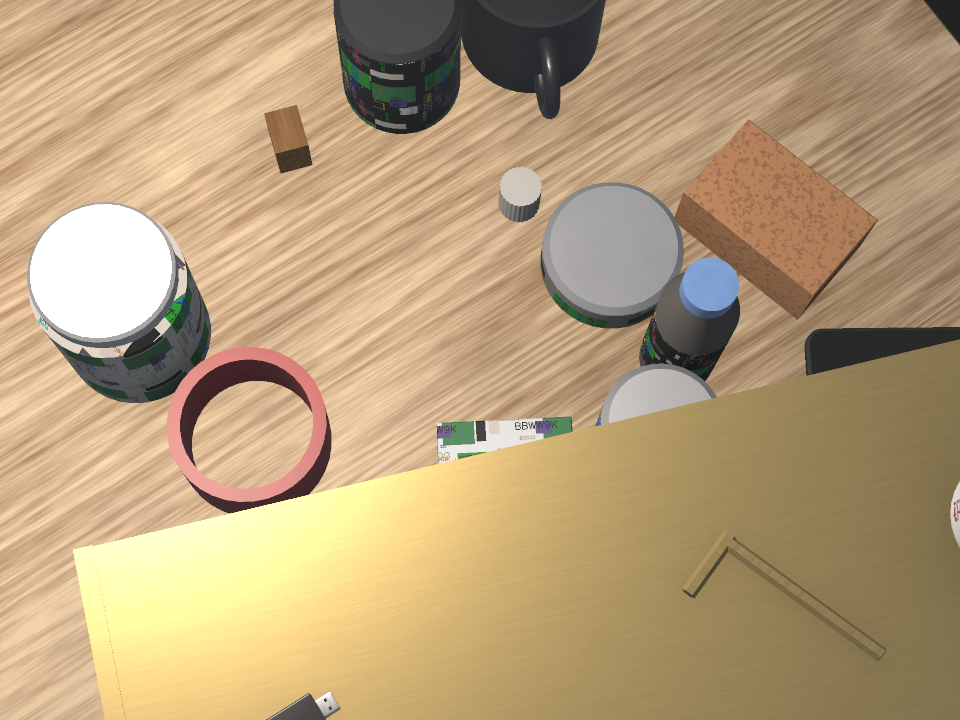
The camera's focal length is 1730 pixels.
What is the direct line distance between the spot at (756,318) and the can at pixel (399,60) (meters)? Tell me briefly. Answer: About 0.271 m.
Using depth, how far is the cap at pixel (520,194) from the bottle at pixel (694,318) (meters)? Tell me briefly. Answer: Looks like 0.169 m.
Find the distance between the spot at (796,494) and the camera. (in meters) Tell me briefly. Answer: Depth: 0.700 m.
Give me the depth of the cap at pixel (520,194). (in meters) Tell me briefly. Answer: Close to 1.052 m.
